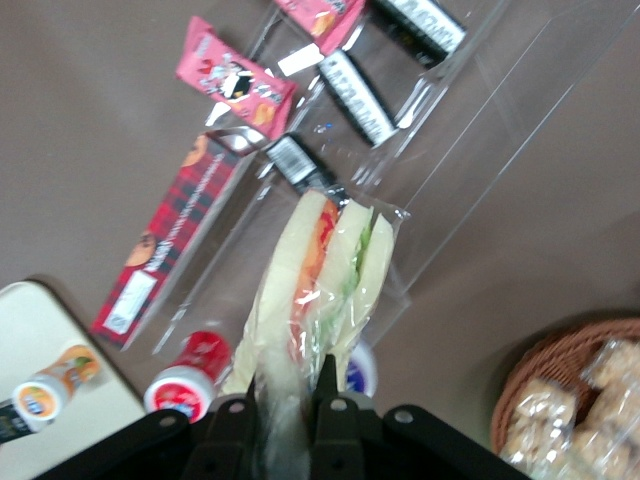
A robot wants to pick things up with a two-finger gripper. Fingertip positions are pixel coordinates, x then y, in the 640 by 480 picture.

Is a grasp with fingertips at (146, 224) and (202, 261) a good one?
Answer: Yes

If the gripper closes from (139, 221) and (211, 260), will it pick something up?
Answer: Yes

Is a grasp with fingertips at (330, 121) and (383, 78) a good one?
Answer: Yes

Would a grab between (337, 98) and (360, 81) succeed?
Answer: No

